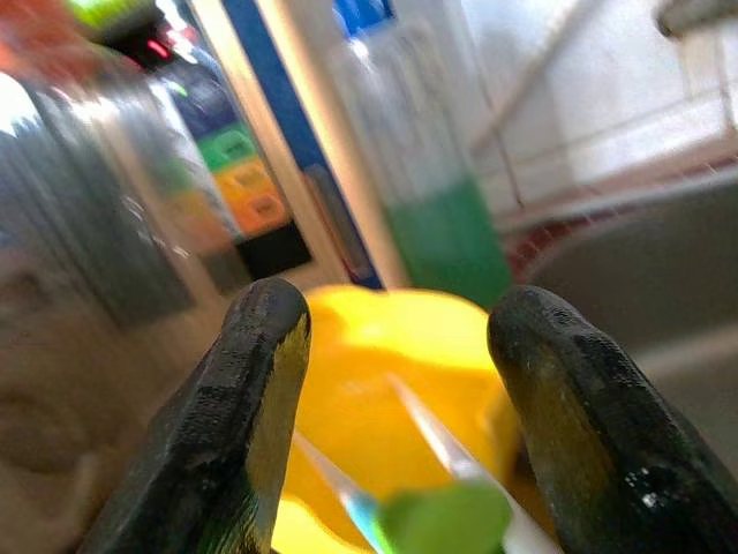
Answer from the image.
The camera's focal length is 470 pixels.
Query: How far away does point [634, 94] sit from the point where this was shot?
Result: 0.414 m.
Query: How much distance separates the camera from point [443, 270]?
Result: 0.285 m.
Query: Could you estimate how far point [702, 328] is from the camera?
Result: 0.390 m.
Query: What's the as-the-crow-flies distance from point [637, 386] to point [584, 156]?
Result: 0.424 m.
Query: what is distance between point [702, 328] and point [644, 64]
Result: 0.235 m.
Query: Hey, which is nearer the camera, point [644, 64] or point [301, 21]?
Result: Point [301, 21].
